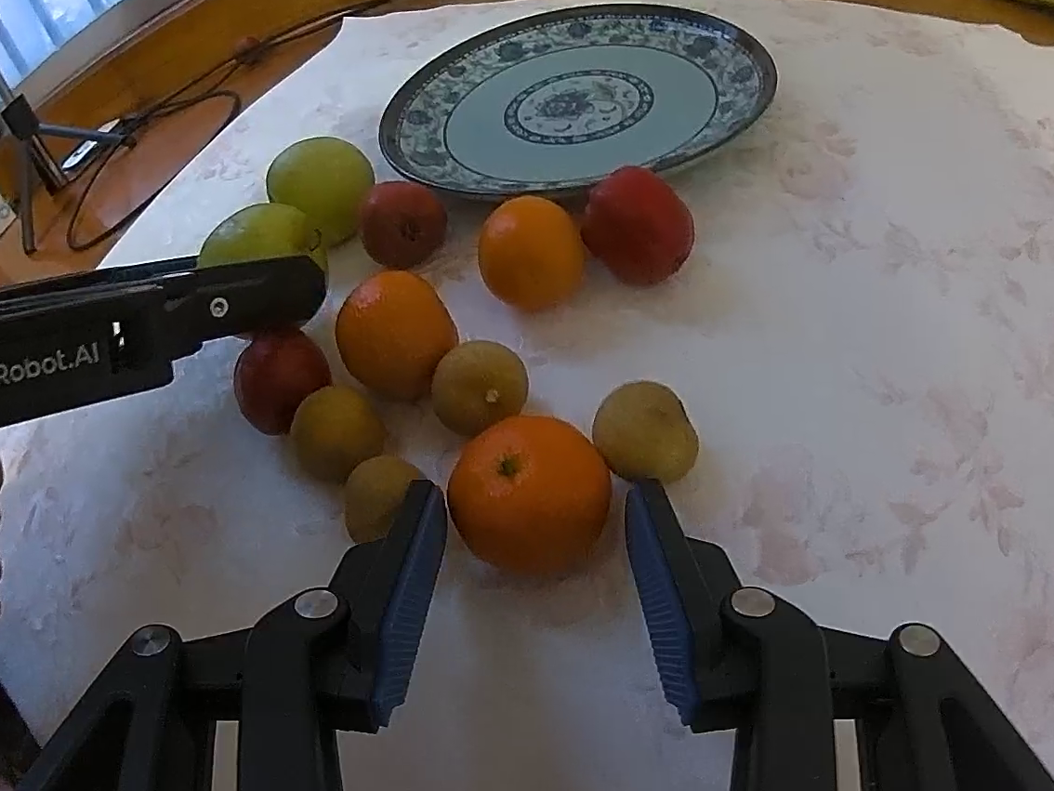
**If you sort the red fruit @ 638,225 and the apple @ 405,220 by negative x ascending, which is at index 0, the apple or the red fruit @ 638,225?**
The red fruit.

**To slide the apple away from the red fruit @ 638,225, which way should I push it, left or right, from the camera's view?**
Left.

